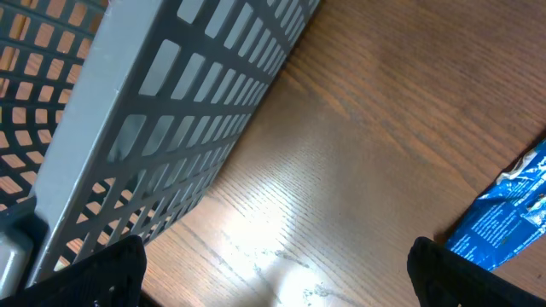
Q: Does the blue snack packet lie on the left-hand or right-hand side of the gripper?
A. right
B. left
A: A.
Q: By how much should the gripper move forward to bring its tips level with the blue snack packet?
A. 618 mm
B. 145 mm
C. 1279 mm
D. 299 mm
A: B.
